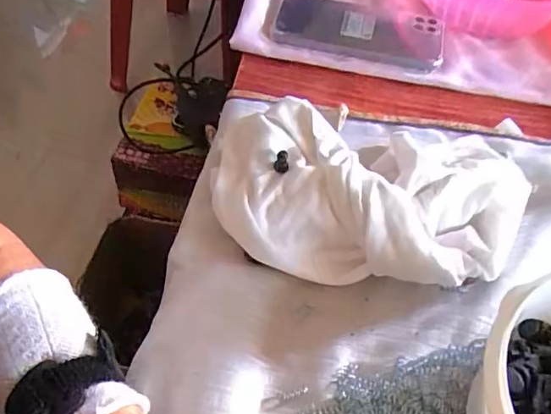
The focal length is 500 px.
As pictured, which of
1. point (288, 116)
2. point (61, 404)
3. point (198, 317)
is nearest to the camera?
point (61, 404)

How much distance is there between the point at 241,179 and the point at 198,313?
0.103m

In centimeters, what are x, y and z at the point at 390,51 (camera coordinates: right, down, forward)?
(11.7, -15.8, 54.7)

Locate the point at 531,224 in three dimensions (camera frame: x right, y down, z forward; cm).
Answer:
(19.2, 1.5, 38.8)

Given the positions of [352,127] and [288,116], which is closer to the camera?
[288,116]

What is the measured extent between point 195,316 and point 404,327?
0.465ft

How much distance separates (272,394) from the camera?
0.980ft

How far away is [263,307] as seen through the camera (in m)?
0.334

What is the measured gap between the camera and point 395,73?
1.730 feet

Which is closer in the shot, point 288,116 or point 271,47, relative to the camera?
point 288,116

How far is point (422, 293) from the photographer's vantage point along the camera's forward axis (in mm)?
352

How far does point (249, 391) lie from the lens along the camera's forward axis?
293mm

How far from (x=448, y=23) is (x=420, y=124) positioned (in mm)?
171

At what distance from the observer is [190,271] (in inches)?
14.00

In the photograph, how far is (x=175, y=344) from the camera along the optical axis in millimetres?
319

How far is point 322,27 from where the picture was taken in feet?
2.174

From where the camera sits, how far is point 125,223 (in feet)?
2.758

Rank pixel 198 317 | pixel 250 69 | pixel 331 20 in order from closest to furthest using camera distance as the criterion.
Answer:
pixel 198 317, pixel 250 69, pixel 331 20

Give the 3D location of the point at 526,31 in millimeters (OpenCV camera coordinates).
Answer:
(261, -180, 566)

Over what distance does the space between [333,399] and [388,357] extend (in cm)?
4.7

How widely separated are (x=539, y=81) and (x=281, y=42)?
25.8cm

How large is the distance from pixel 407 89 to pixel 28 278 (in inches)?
15.41

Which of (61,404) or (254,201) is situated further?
(254,201)
